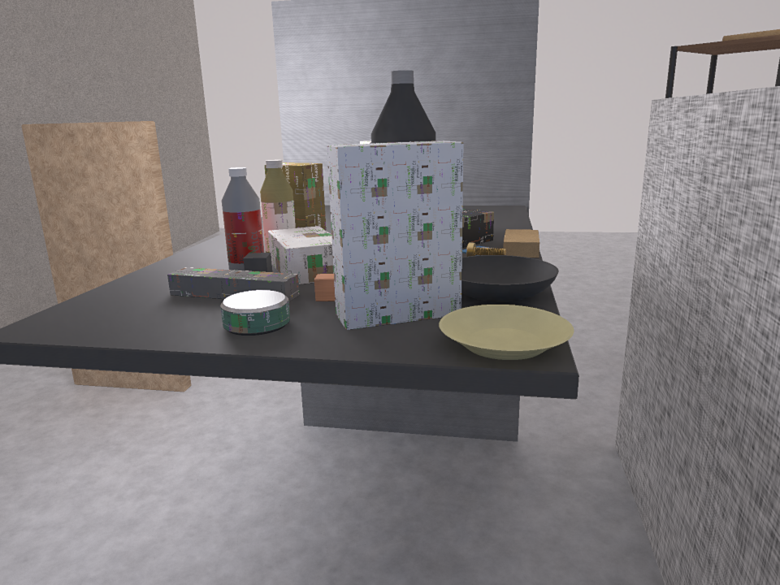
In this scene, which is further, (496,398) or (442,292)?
(496,398)

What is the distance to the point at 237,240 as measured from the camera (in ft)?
3.208

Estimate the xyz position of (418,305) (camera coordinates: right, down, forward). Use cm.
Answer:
(3.6, 1.6, 72.7)

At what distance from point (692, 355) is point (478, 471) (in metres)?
0.787

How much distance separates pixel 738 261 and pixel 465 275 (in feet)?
1.587

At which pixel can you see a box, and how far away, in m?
(522, 243), 1.040 m

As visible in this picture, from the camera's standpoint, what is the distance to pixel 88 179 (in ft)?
6.848

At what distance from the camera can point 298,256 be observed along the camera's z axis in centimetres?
89.6

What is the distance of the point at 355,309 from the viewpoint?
70.2 centimetres

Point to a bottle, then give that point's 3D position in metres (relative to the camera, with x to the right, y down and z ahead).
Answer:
(241, 219), at (-0.254, -0.124, 0.968)

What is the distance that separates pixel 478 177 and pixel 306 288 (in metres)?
0.926

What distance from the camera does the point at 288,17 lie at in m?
1.622

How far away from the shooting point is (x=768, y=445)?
841 mm

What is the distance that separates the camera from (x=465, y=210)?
1213mm

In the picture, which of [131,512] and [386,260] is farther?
[131,512]

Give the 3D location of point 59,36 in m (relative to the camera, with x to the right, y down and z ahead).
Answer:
(-1.980, -1.532, 3.389)

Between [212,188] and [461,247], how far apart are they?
523.0 cm

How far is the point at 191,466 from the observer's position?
1792 mm

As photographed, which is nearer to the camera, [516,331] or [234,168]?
[516,331]
